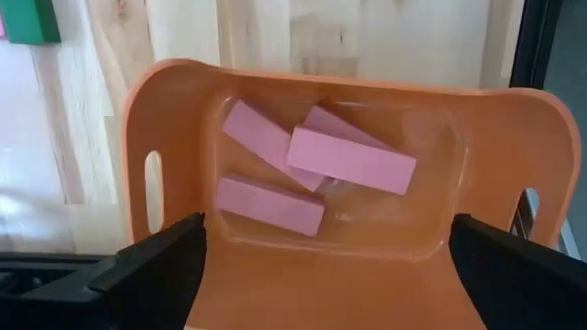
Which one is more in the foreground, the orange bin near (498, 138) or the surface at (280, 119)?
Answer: orange bin near (498, 138)
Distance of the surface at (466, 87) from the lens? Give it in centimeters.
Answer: 20.5
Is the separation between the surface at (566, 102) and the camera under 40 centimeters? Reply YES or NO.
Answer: YES.
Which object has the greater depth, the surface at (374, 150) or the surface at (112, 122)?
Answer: surface at (112, 122)
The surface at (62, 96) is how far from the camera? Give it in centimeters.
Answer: 23.0
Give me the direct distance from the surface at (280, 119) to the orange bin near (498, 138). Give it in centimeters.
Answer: 13.1
